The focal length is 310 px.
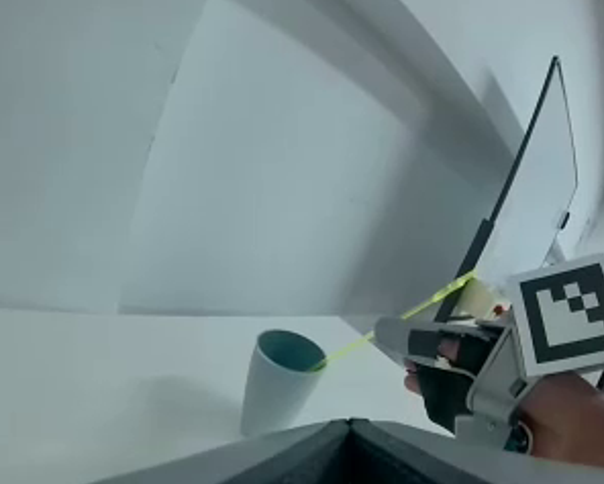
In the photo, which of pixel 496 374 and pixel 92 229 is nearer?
pixel 496 374

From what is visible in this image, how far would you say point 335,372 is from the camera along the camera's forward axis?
50.5 cm

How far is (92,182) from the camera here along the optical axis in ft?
1.216

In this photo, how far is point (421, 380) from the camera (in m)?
0.228

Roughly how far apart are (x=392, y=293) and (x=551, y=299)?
108.8 cm

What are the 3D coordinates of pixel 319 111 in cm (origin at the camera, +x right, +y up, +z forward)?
(3.7, 31.5, 72.0)

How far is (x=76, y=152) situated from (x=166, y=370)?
0.298 m

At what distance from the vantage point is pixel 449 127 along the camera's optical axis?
100.5 cm

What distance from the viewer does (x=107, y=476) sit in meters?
0.205

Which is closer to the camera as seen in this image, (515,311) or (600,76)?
(515,311)

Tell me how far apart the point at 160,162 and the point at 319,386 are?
500mm

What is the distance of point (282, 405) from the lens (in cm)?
28.8

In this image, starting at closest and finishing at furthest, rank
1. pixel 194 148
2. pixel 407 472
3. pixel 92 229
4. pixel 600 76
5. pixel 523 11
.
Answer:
pixel 407 472, pixel 92 229, pixel 194 148, pixel 523 11, pixel 600 76

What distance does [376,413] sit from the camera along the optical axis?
423 millimetres

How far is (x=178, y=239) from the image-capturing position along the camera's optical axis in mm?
652

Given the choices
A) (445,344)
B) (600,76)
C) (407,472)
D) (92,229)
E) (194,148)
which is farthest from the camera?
(600,76)

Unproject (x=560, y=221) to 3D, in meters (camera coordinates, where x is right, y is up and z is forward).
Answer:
(1.419, 0.147, 1.372)

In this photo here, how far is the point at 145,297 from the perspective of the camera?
2.145 feet

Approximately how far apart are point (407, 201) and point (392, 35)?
52.7cm

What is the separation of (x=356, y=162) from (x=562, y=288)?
0.744 metres

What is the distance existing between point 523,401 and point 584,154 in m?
2.863

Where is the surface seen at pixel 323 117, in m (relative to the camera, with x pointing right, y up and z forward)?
(0.048, 0.304, 0.732)
